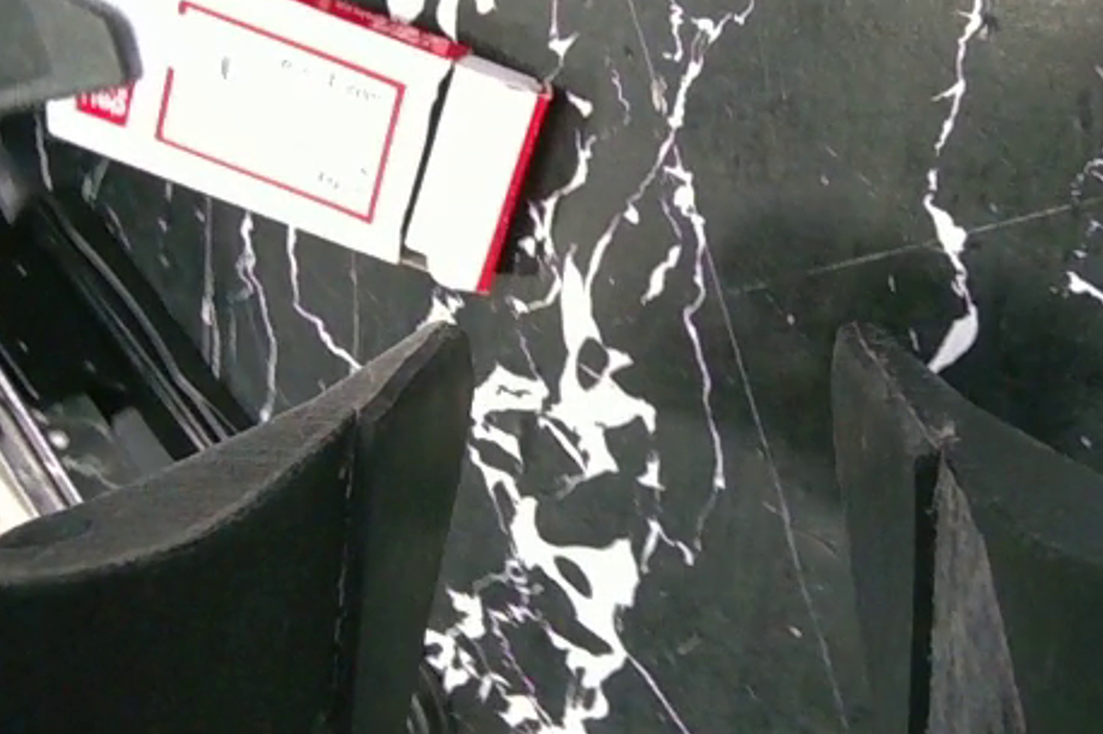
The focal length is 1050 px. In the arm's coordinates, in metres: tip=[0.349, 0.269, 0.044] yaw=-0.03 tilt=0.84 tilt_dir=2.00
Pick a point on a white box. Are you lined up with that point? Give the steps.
White box: at (304, 107)
Going straight down, the gripper lands at: (727, 307)
Gap right in the image ≈ -0.070 m
Gap up in the image ≈ 0.034 m
Image right, in the arm's axes = (cos(yaw), sin(yaw)) = (cos(-0.03), sin(-0.03)) = (1.000, -0.030)
Image up, in the arm's axes = (-sin(yaw), cos(yaw)) = (0.030, 1.000)
Move = gap right × image right + gap up × image up = -0.070 × (1.000, -0.030) + 0.034 × (0.030, 1.000) = (-0.069, 0.036) m
Target = tip + move = (0.349, 0.269) + (-0.069, 0.036) = (0.280, 0.305) m
Length of the move = √((-0.069)² + 0.036²) = 0.078 m
Lined up (within 0.02 m)? 0.078 ≥ 0.02, so no
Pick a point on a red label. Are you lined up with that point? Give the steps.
Red label: at (107, 104)
Going straight down, the gripper lands at: (727, 307)
Gap right in the image ≈ -0.103 m
Gap up in the image ≈ 0.035 m
Image right, in the arm's axes = (cos(yaw), sin(yaw)) = (cos(-0.03), sin(-0.03)) = (1.000, -0.030)
Image up, in the arm's axes = (-sin(yaw), cos(yaw)) = (0.030, 1.000)
Move = gap right × image right + gap up × image up = -0.103 × (1.000, -0.030) + 0.035 × (0.030, 1.000) = (-0.102, 0.038) m
Target = tip + move = (0.349, 0.269) + (-0.102, 0.038) = (0.247, 0.307) m
Length of the move = √((-0.102)² + 0.038²) = 0.109 m
Lined up (within 0.02 m)? 0.109 ≥ 0.02, so no
